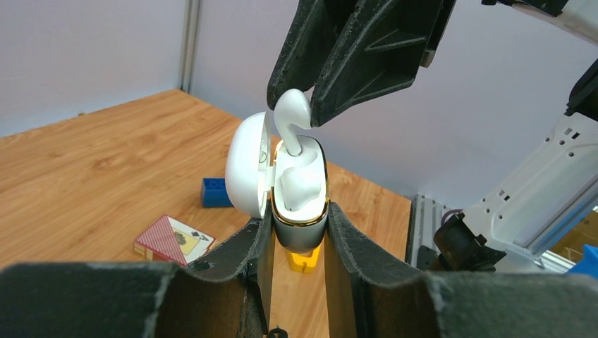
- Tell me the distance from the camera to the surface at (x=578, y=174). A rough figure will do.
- The surface at (x=578, y=174) sits about 36 cm away.
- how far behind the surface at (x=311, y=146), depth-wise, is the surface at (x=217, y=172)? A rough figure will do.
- Looks like 48 cm.
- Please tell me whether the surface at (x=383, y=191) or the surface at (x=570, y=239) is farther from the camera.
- My answer is the surface at (x=570, y=239).
